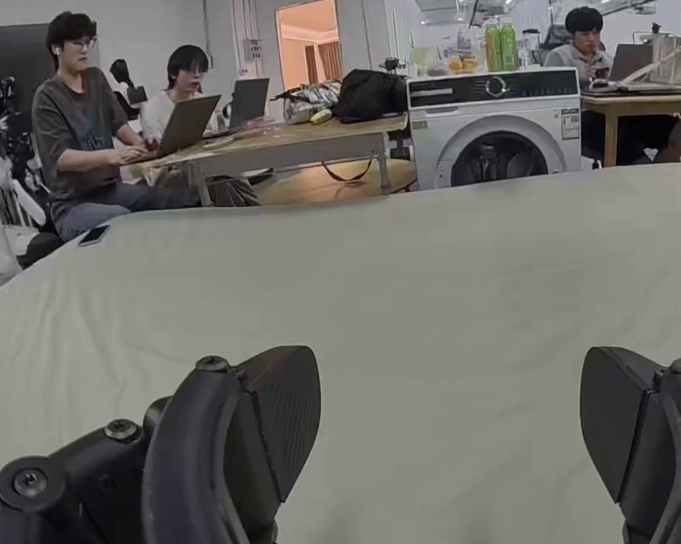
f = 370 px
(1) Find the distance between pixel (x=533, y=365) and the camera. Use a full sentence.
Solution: The camera's distance to pixel (x=533, y=365) comes out to 333 millimetres.
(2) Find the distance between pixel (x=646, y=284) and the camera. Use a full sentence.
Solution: The camera's distance to pixel (x=646, y=284) comes out to 364 millimetres.
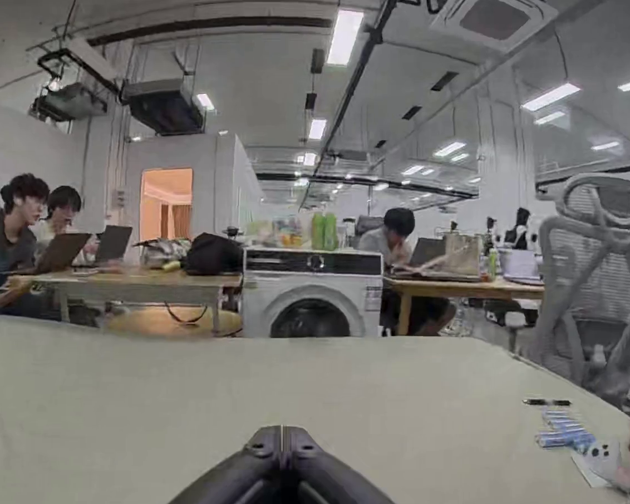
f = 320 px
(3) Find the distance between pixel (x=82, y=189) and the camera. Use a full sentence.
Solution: The camera's distance to pixel (x=82, y=189) comes out to 4848 millimetres.
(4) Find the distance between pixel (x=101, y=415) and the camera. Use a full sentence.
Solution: The camera's distance to pixel (x=101, y=415) comes out to 394 millimetres.
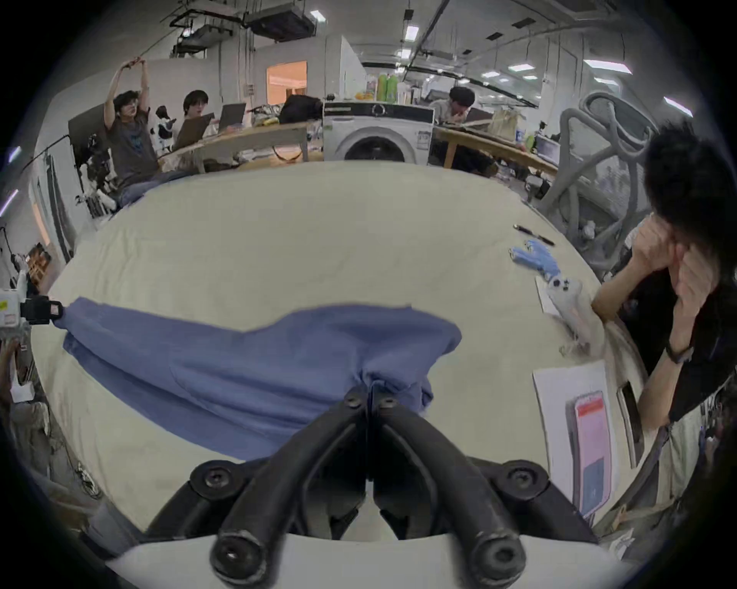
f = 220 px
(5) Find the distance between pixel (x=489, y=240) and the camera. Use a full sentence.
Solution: The camera's distance to pixel (x=489, y=240) comes out to 391 millimetres.
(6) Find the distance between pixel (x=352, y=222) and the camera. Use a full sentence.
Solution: The camera's distance to pixel (x=352, y=222) comes out to 396 millimetres.
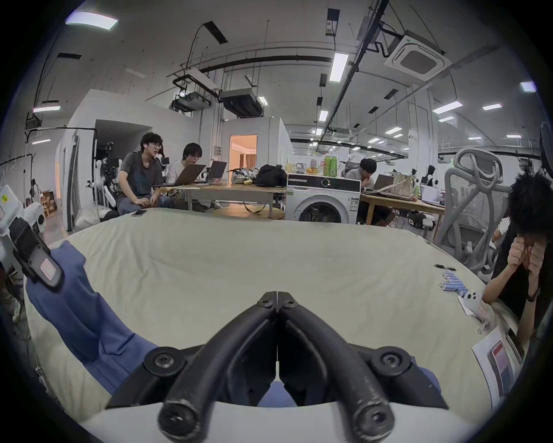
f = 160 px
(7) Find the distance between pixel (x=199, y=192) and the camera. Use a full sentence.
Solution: The camera's distance to pixel (x=199, y=192) comes out to 1305 millimetres.
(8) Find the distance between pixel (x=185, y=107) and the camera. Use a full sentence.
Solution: The camera's distance to pixel (x=185, y=107) comes out to 4288 millimetres.
